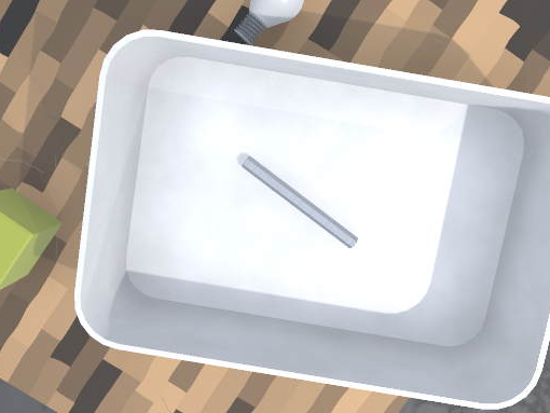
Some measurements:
what is distance of the spot at pixel (52, 411) to the camera
I'd say 0.37 meters.
what is distance of the bulb located at (272, 2) to the camera
I'd say 0.30 meters.
what is distance of the bin located at (373, 162) to the camera
I'd say 0.34 meters.
what is distance of the block located at (0, 238) to the camera
I'd say 0.31 meters.
what is distance of the spot at pixel (360, 43) to the camera
I'd say 0.33 meters.
what is distance of the spot at pixel (231, 1) to the camera
I'd say 0.33 meters.
What's the depth to the spot at pixel (277, 2)?
I'd estimate 0.30 meters.
